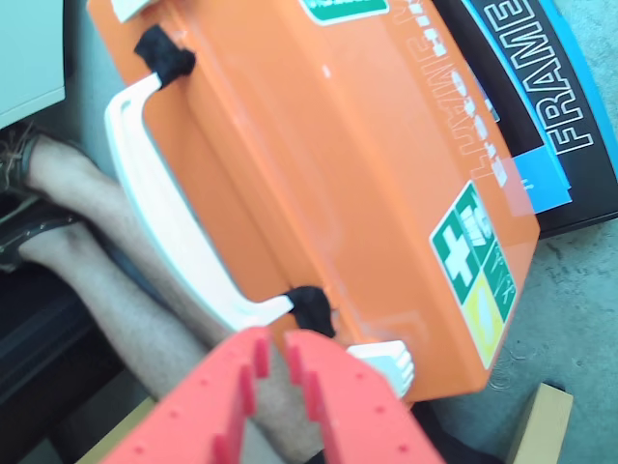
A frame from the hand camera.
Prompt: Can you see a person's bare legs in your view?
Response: Yes, a person's bare lower legs are visible on the left side of the view.

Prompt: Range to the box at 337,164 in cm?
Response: 16.0 centimeters

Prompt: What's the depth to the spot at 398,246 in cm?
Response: 16.4 centimeters

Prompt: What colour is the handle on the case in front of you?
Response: The handle is white.

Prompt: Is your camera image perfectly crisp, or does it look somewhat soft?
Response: The image looks somewhat soft and hazy rather than perfectly crisp.

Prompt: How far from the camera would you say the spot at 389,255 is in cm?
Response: 16.5 centimeters

